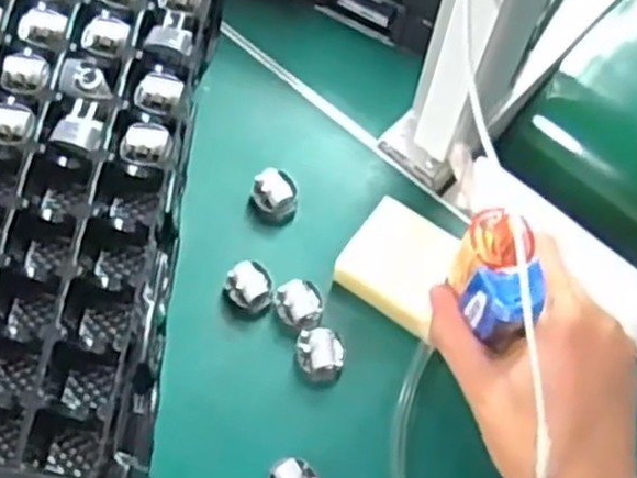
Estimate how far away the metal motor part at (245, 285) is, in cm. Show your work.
Edges: (247, 259), (248, 316)
Physical size: about 3.0 cm
Apparent size = sqrt((248 - 247)^2 + (316 - 259)^2) = 57 px
Focal length: about 850 px
Depth = focal length * physical size / apparent size = 850 * 3.0 / 57 = 44.7 cm
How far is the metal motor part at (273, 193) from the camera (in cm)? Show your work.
Edges: (274, 167), (275, 224)
Physical size: about 3.3 cm
Apparent size = sqrt((275 - 274)^2 + (224 - 167)^2) = 57 px
Depth = focal length * physical size / apparent size = 850 * 3.3 / 57 = 49.2 cm
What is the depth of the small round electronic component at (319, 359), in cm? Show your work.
Edges: (319, 326), (319, 385)
Physical size: about 3.1 cm
Apparent size = 385 - 326 = 59 px
Depth = focal length * physical size / apparent size = 850 * 3.1 / 59 = 44.7 cm
